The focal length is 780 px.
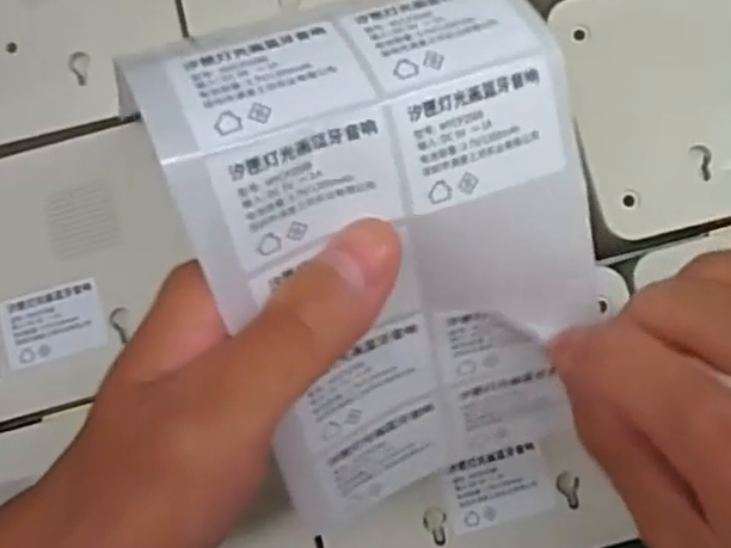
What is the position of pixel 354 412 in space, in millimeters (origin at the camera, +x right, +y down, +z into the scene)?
(-3, 38, 217)

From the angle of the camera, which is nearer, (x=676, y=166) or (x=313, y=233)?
(x=313, y=233)

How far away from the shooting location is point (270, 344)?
0.174 meters

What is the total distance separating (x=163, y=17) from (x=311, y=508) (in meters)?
0.211

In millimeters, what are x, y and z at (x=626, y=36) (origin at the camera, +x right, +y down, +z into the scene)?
(107, -97, 315)

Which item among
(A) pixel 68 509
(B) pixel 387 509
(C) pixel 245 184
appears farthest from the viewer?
(B) pixel 387 509

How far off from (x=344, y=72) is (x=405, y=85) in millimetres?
14

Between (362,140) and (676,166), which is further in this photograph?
(676,166)

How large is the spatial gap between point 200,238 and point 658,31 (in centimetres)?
23.0

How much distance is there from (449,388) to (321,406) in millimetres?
40

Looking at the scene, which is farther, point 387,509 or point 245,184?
point 387,509

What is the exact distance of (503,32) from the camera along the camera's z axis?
0.609ft

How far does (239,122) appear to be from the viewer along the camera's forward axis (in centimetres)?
16.9

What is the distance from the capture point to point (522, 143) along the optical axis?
18.8 cm

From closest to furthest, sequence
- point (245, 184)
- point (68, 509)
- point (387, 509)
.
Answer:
point (245, 184), point (68, 509), point (387, 509)

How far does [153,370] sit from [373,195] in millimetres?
64

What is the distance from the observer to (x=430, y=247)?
19.5 cm

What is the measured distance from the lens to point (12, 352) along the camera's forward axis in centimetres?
31.2

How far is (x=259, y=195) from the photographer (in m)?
0.173

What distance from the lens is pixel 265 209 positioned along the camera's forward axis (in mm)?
176

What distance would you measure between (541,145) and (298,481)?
0.362ft

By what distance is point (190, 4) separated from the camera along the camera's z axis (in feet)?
1.053

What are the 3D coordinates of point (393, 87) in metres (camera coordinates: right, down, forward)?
(0.006, -0.042, 0.176)
